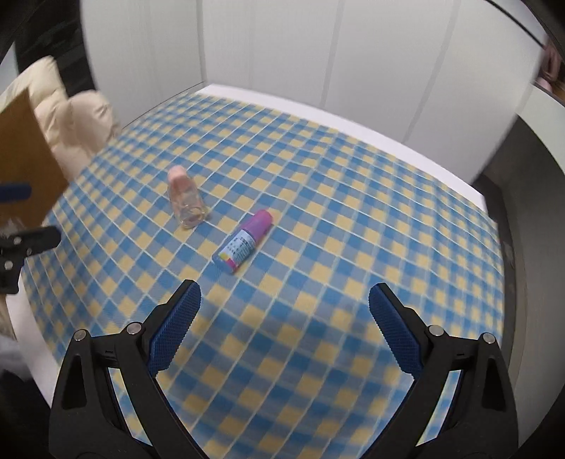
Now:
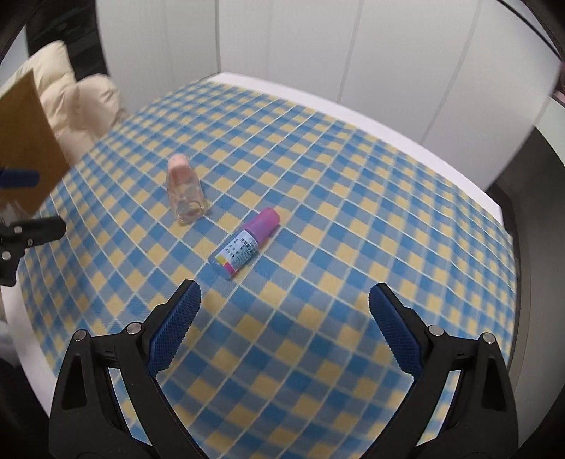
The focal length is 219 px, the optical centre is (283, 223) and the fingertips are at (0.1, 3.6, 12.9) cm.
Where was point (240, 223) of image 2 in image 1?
[238, 225]
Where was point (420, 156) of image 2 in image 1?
[401, 154]
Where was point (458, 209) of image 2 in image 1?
[439, 199]
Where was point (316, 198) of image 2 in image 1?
[304, 198]
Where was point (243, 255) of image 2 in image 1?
[243, 251]
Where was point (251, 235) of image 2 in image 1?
[248, 234]
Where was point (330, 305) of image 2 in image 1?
[322, 292]
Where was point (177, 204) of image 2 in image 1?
[180, 211]
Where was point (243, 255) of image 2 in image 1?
[242, 252]
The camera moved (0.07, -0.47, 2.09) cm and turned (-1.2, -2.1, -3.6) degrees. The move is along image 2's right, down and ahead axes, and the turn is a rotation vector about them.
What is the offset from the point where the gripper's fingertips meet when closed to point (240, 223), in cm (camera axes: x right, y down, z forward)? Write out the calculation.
Match in image 1: (238, 225)
Lens distortion: small
With the camera's turn undone = (238, 225) rotated by (1.2, 2.1, 3.6) degrees = (246, 218)
Disparity in x = 246 - 240 = 6 px, too small to triangulate
Depth by eye ≈ 16.5 cm
Right of the camera = (x - centre x) × depth / focal length = (240 - 283) × 16.5 / 219 = -3.2 cm
Down from the camera = (y - centre y) × depth / focal length = (223 - 223) × 16.5 / 219 = 0.0 cm
Offset = (right, down, depth) - fingertips = (-3.2, 0.0, 16.5) - (0.1, 3.6, 12.9) = (-3.3, -3.6, 3.6) cm
If I closed now, would that point be between the fingertips? no
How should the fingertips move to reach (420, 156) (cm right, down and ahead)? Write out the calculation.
Match in image 1: (401, 154)
Lens distortion: too large to triangulate
Depth by eye ≈ 23.9 cm
Right of the camera ≈ 18.1 cm
Down from the camera ≈ -8.8 cm
Offset = (right, down, depth) - fingertips = (18.1, -8.8, 23.9) - (0.1, 3.6, 12.9) = (18.0, -12.4, 11.0) cm
If I closed now, would that point be between the fingertips? no
